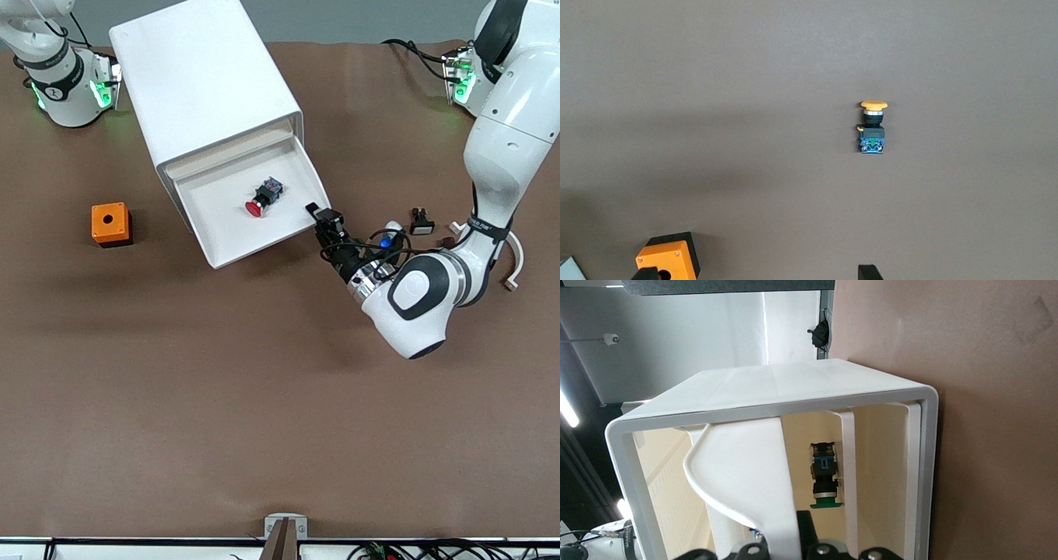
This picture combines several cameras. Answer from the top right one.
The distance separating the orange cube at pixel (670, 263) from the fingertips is 39.8 cm.
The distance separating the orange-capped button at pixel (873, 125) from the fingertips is 38.3 cm.
